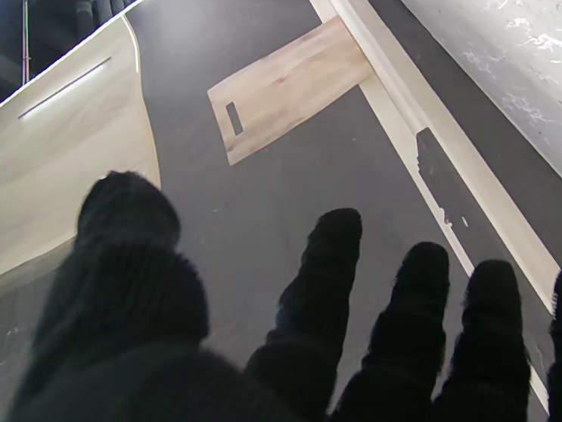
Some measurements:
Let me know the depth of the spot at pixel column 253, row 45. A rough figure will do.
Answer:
About 82 centimetres.
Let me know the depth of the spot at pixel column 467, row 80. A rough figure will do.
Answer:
About 51 centimetres.
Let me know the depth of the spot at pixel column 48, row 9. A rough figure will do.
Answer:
About 296 centimetres.
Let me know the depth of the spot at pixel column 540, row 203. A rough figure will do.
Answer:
About 47 centimetres.
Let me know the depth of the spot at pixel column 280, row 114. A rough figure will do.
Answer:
About 73 centimetres.
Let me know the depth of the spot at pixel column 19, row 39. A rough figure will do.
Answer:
About 281 centimetres.
